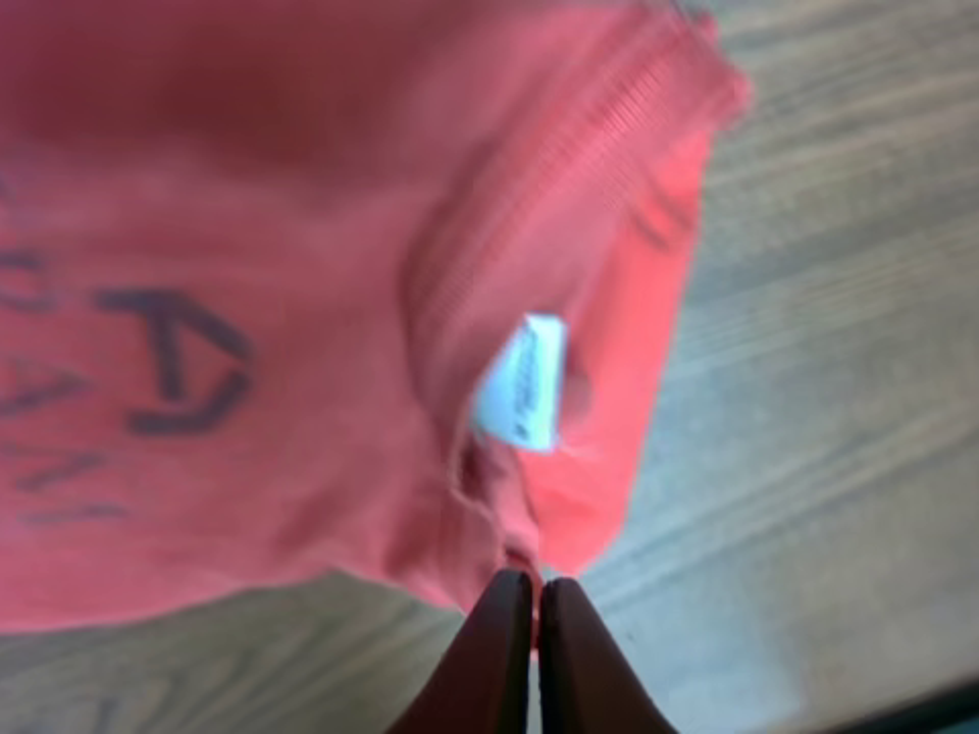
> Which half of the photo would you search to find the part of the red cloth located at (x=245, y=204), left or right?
Left
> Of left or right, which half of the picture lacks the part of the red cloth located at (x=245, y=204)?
Right
